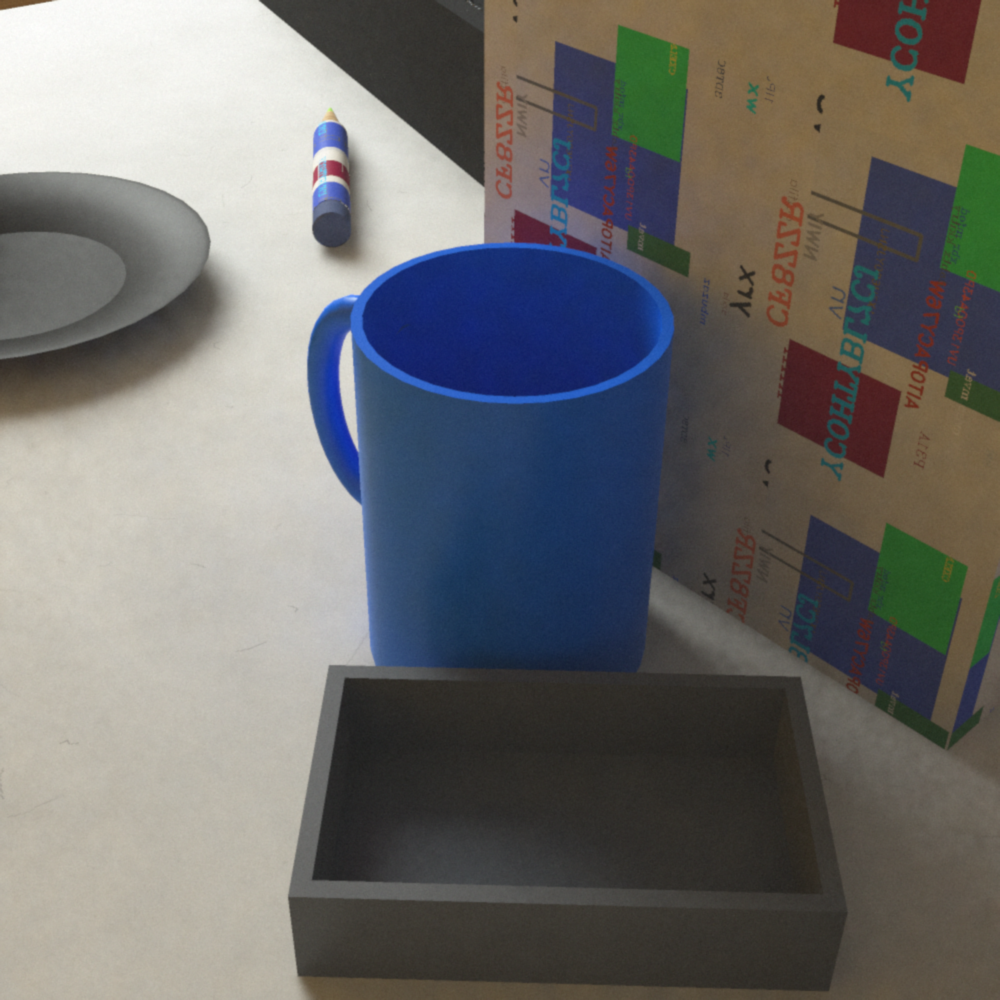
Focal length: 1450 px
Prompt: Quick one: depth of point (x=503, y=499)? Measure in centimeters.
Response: The scene depth at point (x=503, y=499) is 36.2 cm.

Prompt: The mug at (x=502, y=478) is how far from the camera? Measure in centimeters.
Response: The scene depth at the mug at (x=502, y=478) is 35.8 cm.

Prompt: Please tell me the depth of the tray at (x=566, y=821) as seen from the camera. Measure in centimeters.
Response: The camera's distance to the tray at (x=566, y=821) comes out to 38.1 cm.

